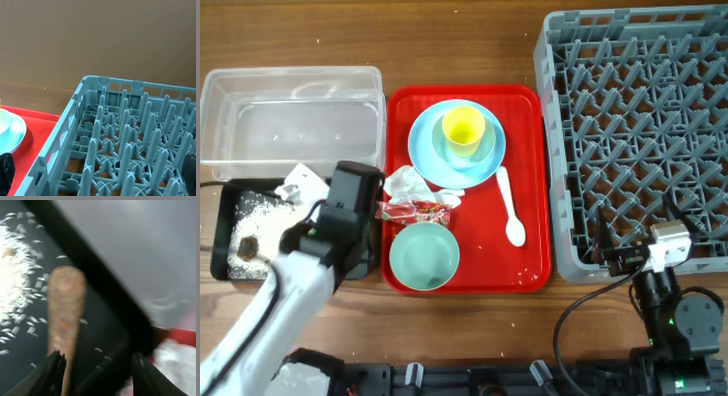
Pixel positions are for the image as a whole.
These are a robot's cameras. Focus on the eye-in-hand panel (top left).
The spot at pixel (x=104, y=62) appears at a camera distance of five hundred eighty millimetres.
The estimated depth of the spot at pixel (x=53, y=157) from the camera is two hundred fifty-two millimetres.
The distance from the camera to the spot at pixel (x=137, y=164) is three hundred three millimetres.
